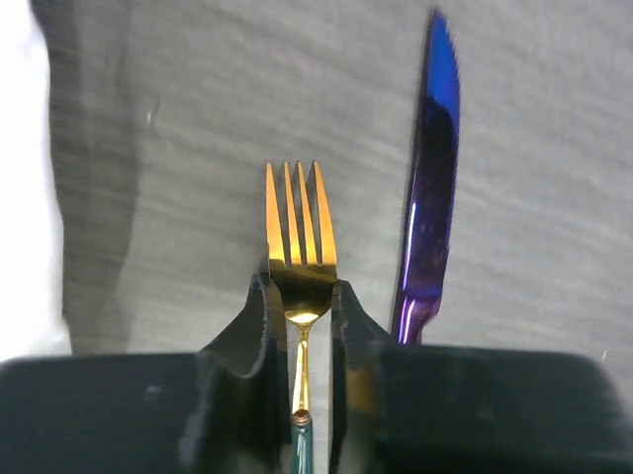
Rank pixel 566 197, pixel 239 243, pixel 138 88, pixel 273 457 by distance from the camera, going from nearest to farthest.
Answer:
pixel 273 457
pixel 138 88
pixel 239 243
pixel 566 197

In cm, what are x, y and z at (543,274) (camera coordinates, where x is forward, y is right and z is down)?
(17.8, 10.5, 1.6)

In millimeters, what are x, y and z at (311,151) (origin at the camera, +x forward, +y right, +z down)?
(139, -2, -31)

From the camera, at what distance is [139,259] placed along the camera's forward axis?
5.50 inches

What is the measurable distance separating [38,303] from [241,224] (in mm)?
68

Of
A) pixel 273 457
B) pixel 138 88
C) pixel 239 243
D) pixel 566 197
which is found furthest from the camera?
pixel 566 197

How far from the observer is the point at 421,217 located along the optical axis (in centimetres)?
15.4

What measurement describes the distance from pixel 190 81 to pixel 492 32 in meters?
0.107

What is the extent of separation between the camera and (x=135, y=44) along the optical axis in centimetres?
11.7

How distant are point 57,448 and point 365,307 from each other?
14.3cm

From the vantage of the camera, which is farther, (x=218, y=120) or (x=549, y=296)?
(x=549, y=296)

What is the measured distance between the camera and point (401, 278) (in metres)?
0.163

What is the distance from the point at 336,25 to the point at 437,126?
1.97 inches

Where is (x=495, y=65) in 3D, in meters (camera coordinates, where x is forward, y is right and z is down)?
(0.141, 0.065, -0.064)

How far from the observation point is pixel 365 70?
5.24 inches

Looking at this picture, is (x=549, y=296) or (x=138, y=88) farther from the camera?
(x=549, y=296)

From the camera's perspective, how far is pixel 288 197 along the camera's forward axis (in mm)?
138

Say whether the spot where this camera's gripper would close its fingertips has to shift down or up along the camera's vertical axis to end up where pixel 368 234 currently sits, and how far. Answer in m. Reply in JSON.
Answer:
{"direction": "up", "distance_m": 0.020}

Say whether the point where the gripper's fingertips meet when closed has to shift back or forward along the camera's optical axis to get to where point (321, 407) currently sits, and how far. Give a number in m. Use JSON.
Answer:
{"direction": "forward", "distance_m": 0.030}

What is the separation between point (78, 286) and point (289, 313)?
0.077m

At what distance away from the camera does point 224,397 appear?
4.4 centimetres

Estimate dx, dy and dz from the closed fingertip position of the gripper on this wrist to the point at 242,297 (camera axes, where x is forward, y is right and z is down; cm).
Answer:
(0.4, -2.6, 0.5)

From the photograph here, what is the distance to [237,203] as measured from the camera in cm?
14.0

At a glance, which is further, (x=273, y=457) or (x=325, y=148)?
(x=325, y=148)

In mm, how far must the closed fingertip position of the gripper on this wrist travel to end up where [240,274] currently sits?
27

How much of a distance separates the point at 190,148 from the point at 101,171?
3.0 centimetres

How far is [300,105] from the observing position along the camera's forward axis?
0.133 metres
